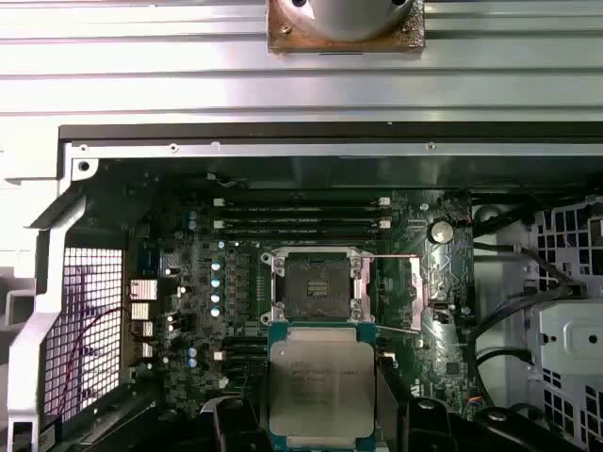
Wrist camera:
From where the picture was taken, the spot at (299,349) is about 15.3 centimetres away.
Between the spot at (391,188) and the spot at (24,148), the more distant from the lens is the spot at (391,188).
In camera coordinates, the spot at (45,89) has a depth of 37.8 centimetres.
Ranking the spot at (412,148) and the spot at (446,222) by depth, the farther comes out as the spot at (446,222).
